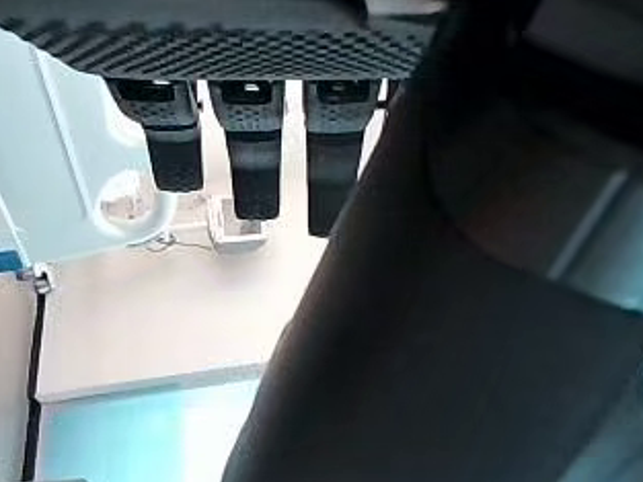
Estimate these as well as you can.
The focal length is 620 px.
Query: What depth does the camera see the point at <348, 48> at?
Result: About 77 mm from the camera.
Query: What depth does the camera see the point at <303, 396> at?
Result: About 62 mm from the camera.
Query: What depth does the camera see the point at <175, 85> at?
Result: About 120 mm from the camera.
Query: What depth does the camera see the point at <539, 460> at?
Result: About 59 mm from the camera.
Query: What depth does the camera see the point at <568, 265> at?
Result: About 51 mm from the camera.
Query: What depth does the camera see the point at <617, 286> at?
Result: About 51 mm from the camera.
